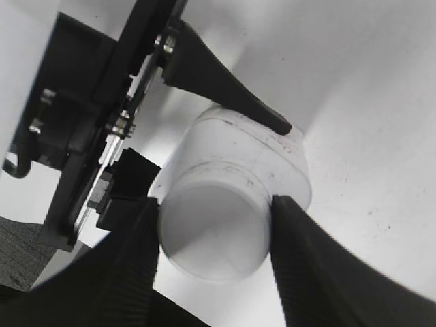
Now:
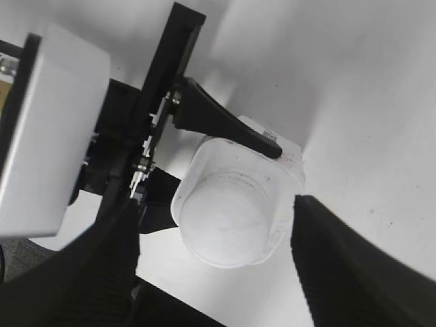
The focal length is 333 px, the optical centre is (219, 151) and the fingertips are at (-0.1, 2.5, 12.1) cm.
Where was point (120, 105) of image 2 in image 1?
[88, 58]
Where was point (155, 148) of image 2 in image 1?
[136, 110]
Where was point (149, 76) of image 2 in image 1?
[131, 21]
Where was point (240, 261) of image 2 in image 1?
[228, 278]
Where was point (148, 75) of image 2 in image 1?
[130, 20]
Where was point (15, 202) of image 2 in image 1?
out of view
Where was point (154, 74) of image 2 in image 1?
[137, 19]
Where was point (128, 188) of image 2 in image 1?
[96, 164]
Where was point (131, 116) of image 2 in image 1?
[102, 74]
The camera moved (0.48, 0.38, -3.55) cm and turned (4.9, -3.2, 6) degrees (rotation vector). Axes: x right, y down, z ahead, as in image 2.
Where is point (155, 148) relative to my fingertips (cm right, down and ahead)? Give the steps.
Same point in image 1: (136, 110)
Lens distortion: small
Without the rotation = (136, 110) rotated by (-4.9, 3.2, -6) degrees = (154, 147)
Disparity in x = 154 − 155 = -1 px, too small to triangulate
Depth by eye ≈ 18.3 cm
Right of the camera = (x − centre x) × depth ÷ focal length = (155 − 219) × 18.3 ÷ 333 = -3.5 cm
Down from the camera = (y − centre y) × depth ÷ focal length = (148 − 151) × 18.3 ÷ 333 = -0.2 cm
From the fingertips = (right, down, depth) − fingertips = (-3.5, -0.2, 18.3) − (-0.1, 2.5, 12.1) = (-3.4, -2.7, 6.2) cm
Would closing now pinch that exact spot? no
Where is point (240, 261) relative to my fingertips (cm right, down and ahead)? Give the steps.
Same point in image 1: (228, 278)
Lens distortion: small
Without the rotation = (228, 278) rotated by (-4.9, 3.2, -6) degrees = (263, 310)
Disparity in y = 310 − 261 = 49 px
Pixels from centre = 310 − 151 = 159 px
Depth = (focal length × move down − pixels from centre × move ahead) ÷ disparity = (333 × 0.38 − 159 × (-3.55)) ÷ 49 = (126.54 − (-564.45)) ÷ 49 = 690.99 ÷ 49 = 14.1 cm
Right of the camera = (x − centre x) × depth ÷ focal length = (240 − 219) × 14.1 ÷ 333 = 0.9 cm
Down from the camera = (y − centre y) × depth ÷ focal length = (261 − 151) × 14.1 ÷ 333 = 4.7 cm
From the fingertips = (right, down, depth) − fingertips = (0.9, 4.7, 14.1) − (-0.1, 2.5, 12.1) = (1.0, 2.2, 2.0) cm
Would closing now pinch that exact spot? no
